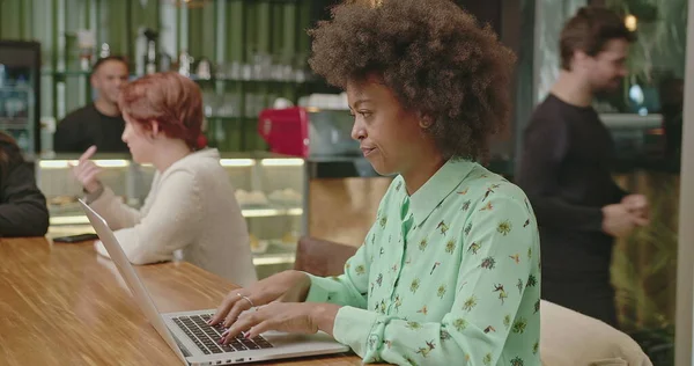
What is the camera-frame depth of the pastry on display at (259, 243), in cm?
465.2
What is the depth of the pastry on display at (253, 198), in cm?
453.9
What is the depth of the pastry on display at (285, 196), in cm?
457.8
